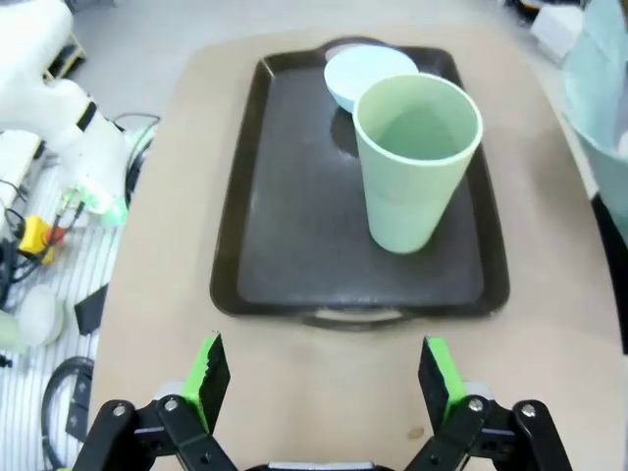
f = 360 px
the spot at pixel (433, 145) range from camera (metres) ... 0.269
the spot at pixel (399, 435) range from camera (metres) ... 0.277
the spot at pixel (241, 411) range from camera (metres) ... 0.305
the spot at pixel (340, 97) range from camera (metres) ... 0.387
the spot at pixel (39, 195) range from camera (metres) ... 0.680
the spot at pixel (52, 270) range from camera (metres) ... 0.585
